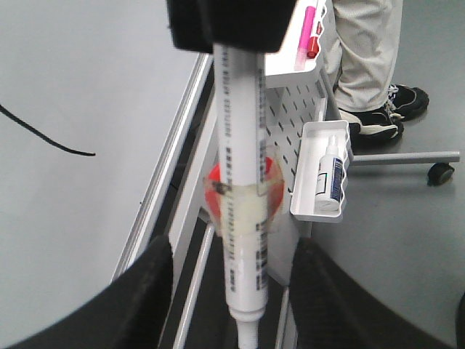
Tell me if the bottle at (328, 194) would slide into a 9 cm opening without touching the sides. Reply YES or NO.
YES.
